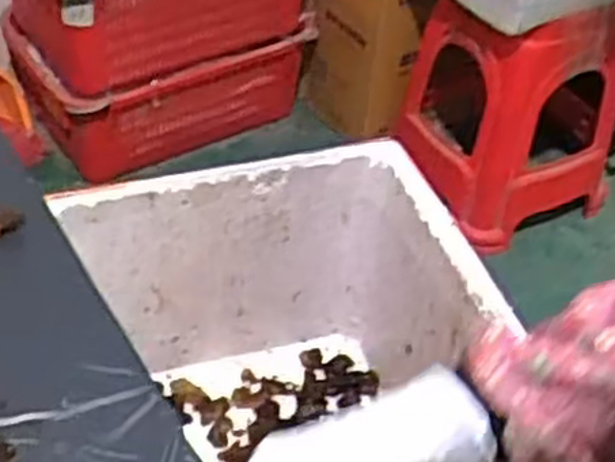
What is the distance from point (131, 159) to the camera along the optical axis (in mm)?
1959

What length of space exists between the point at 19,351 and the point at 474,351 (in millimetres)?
335

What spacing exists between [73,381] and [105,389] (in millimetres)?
23

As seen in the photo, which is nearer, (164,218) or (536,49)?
(164,218)

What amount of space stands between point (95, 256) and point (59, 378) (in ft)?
1.330

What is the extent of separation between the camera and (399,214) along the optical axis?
41.22 inches

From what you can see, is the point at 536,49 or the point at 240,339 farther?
the point at 536,49

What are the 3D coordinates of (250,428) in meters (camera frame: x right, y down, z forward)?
(-0.071, 0.243, 1.168)

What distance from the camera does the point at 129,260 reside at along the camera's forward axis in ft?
3.480

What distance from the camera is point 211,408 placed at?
1182 millimetres

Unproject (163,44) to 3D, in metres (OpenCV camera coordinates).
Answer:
(-0.276, -0.358, 1.801)

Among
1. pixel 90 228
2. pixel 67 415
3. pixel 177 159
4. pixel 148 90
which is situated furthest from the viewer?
pixel 177 159

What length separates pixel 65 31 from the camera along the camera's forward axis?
5.501 feet

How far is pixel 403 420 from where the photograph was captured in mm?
495

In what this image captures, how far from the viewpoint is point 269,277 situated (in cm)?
115.4

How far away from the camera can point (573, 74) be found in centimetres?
170.6

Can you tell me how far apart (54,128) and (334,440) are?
5.049ft

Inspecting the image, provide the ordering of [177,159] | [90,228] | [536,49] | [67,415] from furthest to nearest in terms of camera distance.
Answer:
[177,159], [536,49], [90,228], [67,415]

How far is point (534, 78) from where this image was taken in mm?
1693

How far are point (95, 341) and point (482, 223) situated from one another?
1259 millimetres

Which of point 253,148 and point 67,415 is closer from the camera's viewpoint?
point 67,415

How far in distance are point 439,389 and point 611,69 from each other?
1.395m

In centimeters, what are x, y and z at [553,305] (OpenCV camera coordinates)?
(44.6, 13.5, 177.9)
